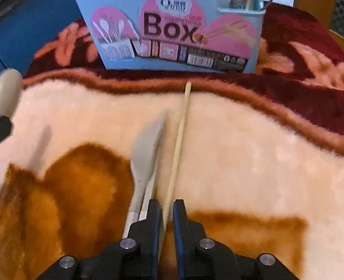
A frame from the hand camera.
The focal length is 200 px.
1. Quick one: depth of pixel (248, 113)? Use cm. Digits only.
16.1
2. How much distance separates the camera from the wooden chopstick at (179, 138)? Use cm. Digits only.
15.3
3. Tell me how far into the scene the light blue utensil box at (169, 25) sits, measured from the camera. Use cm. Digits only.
16.5
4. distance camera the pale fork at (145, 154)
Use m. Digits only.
0.145
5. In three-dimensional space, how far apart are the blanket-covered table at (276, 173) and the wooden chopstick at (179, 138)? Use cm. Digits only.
7.9
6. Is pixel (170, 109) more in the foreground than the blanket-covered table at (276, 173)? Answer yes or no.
No.
